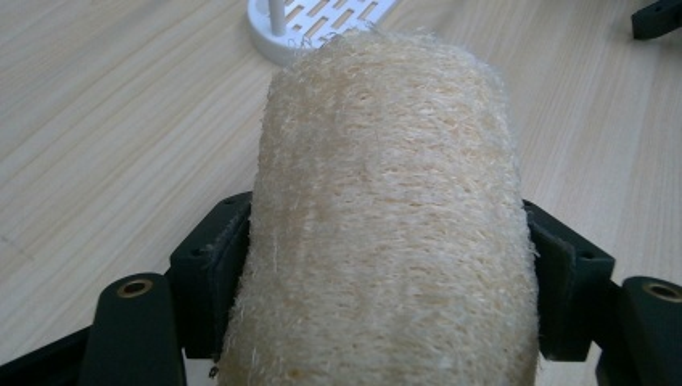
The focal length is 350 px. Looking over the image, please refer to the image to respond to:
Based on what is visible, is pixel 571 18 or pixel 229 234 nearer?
pixel 229 234

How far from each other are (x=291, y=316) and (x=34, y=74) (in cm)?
21.7

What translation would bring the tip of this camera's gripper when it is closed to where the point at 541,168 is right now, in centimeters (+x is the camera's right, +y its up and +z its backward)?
(9.4, 2.1, -6.6)

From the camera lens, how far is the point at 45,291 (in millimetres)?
137

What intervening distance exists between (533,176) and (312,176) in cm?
15.3

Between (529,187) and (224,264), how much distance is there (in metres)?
0.16

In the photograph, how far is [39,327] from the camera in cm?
13.2

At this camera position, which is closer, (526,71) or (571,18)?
(526,71)

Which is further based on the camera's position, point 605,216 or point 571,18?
point 571,18

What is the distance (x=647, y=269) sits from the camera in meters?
0.16

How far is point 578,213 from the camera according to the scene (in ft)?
0.55

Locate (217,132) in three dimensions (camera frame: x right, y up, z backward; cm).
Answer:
(-6.2, 3.0, -17.5)

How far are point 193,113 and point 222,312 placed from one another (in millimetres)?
138

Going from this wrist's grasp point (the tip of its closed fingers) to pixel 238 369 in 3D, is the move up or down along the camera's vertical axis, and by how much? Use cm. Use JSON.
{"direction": "down", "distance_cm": 2.3}

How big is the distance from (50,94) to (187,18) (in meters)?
0.09

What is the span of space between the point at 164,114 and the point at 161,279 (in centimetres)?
13.7

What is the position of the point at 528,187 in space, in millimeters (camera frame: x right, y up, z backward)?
(93, 3, -173)

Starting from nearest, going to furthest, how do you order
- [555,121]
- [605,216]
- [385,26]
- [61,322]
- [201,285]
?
1. [201,285]
2. [61,322]
3. [605,216]
4. [555,121]
5. [385,26]

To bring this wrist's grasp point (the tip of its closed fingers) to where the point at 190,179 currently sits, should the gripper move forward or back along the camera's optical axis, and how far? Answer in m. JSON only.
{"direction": "forward", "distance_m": 0.049}

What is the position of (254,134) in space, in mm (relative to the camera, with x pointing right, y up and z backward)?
(-44, 30, -176)

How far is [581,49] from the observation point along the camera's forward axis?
0.22 meters

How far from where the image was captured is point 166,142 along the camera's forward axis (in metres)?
0.17

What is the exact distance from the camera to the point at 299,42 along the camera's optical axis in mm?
188

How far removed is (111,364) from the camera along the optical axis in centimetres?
4.8

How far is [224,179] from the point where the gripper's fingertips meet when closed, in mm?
83

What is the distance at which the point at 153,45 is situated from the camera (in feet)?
0.65

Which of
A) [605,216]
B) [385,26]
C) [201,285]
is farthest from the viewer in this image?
[385,26]
